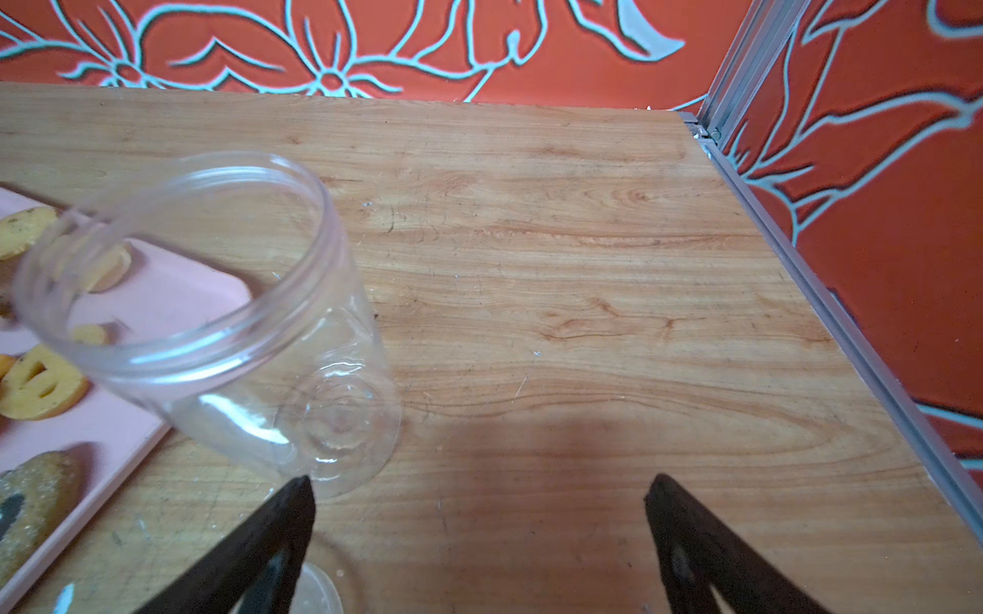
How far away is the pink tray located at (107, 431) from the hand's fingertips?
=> About 18.9 cm from the pink tray.
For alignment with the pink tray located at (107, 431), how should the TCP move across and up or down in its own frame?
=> Move the gripper 17.7 cm left and 3.7 cm down.
